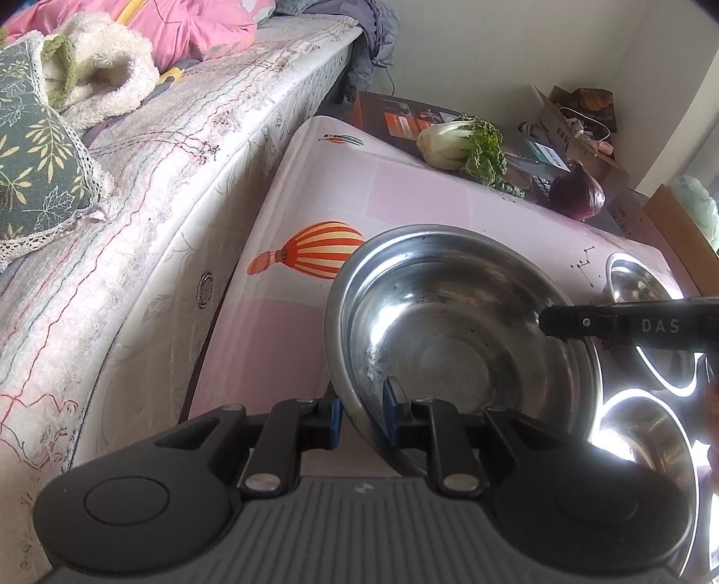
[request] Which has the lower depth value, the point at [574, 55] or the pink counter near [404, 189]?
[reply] the pink counter near [404, 189]
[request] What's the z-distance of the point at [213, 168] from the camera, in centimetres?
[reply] 27.6 centimetres
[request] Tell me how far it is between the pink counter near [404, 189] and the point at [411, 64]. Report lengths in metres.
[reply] 1.475 metres
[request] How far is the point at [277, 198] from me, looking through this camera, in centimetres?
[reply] 31.2 centimetres
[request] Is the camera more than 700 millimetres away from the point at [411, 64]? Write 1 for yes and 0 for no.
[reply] 1
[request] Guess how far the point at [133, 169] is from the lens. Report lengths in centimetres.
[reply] 19.0 centimetres
